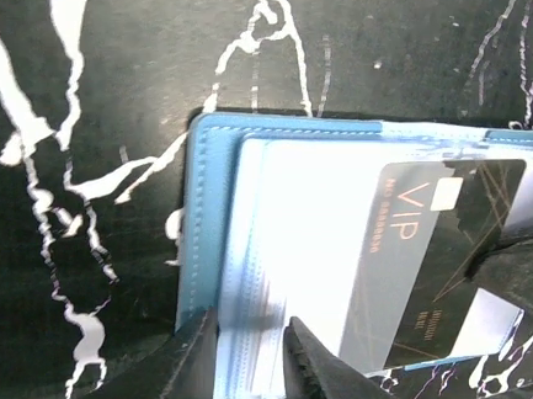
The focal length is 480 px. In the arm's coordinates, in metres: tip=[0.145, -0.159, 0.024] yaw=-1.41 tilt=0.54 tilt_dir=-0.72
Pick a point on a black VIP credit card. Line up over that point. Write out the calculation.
Black VIP credit card: at (438, 213)
Where the gripper would land: (241, 314)
Offset right in the picture ≈ 0.068 m
Offset up in the picture ≈ 0.025 m
Picture right, in the arm's axes = (cos(yaw), sin(yaw)) = (cos(-1.41), sin(-1.41)) = (0.160, -0.987)
Picture up, in the arm's axes = (-sin(yaw), cos(yaw)) = (0.987, 0.160)
Move = offset right × picture right + offset up × picture up = 0.068 × (0.160, -0.987) + 0.025 × (0.987, 0.160) = (0.036, -0.063) m
Target = tip + move = (0.145, -0.159) + (0.036, -0.063) = (0.181, -0.222) m
Length of the move = √(0.036² + (-0.063)²) = 0.073 m
Lined up before moving (within 0.02 m)? 0.073 ≥ 0.02, so no
